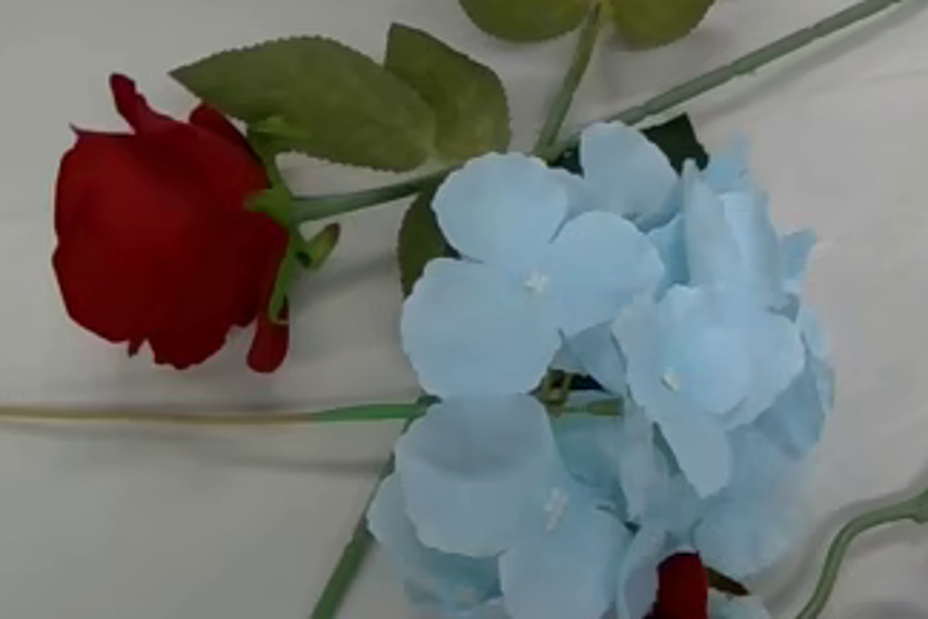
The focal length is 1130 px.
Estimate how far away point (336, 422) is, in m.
0.35
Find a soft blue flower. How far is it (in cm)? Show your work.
Pixel: (525, 265)
Endpoints: (437, 194), (560, 342)
Size in the image = sqrt((560 - 437)^2 + (342 - 194)^2) = 192 px
True size: about 4.5 cm
Depth = focal length * true size / size in the image = 1130 * 4.5 / 192 = 26.5 cm
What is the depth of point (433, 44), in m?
0.33
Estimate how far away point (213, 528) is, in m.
0.34
